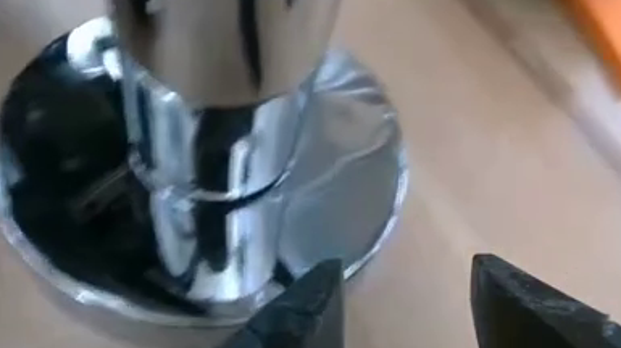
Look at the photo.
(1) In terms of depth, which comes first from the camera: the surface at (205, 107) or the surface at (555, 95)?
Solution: surface at (205, 107)
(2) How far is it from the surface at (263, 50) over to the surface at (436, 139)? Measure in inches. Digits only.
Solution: 3.8
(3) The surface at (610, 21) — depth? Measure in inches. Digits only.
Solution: 8.4
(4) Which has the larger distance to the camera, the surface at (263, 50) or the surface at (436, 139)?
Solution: surface at (436, 139)
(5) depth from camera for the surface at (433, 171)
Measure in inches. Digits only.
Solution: 6.3
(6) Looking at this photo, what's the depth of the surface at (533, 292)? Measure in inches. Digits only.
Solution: 3.3
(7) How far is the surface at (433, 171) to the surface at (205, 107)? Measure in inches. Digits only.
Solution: 3.5
